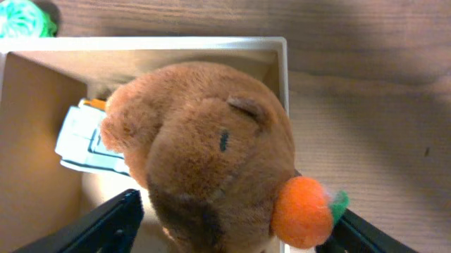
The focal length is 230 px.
Looking at the picture, is the small orange ball to the right or to the left of the fingertips?
Right
Is the plush located at a straight-line distance greater than 10 mm from the gripper's fingertips?
Yep
In image coordinates, must the plush move up or down to reach the small orange ball?
Down
